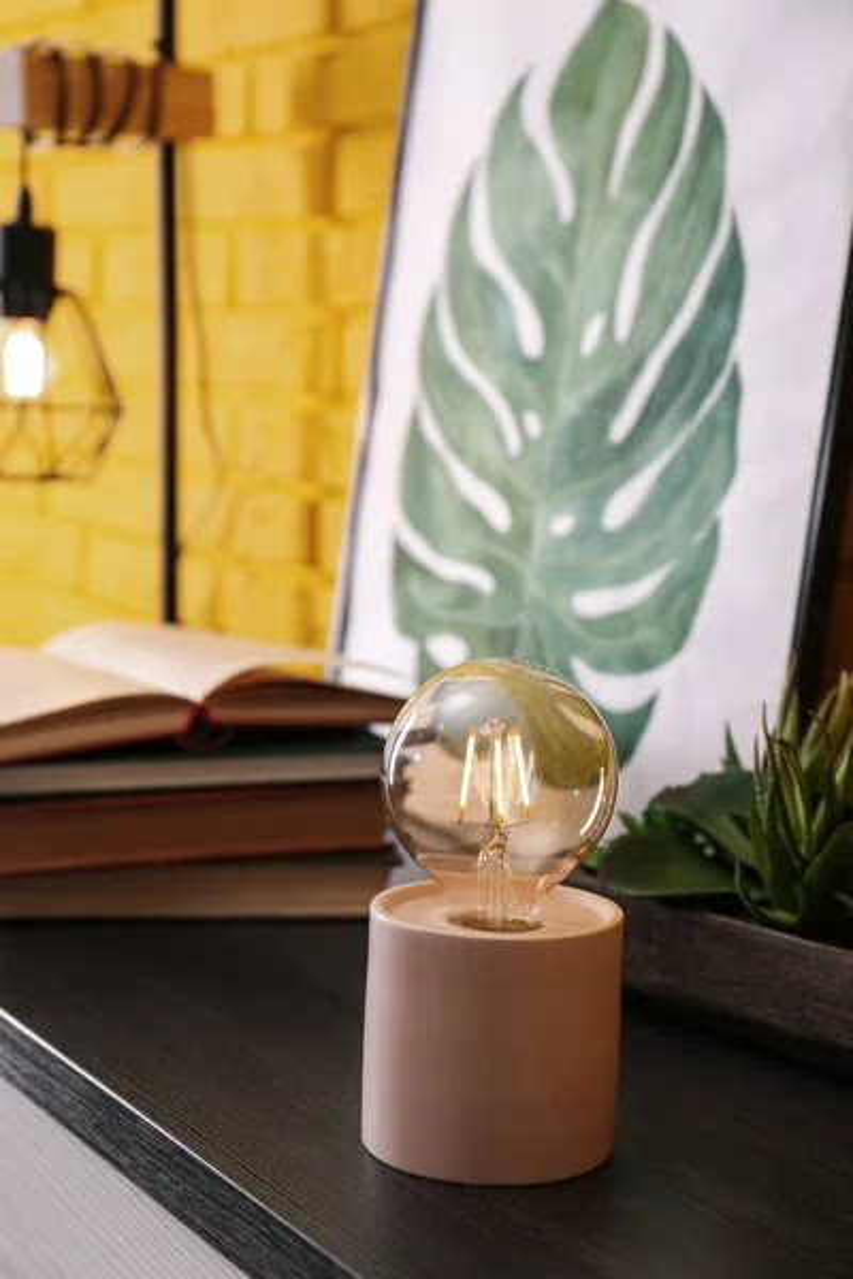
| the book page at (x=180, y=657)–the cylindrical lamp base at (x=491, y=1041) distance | 0.55 meters |
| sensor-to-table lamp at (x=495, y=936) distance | 1.10 meters |
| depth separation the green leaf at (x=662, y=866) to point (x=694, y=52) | 0.32 meters |
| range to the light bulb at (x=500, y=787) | 1.14 meters |
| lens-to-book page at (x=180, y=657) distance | 1.61 meters |
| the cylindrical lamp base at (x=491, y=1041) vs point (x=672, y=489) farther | point (x=672, y=489) |
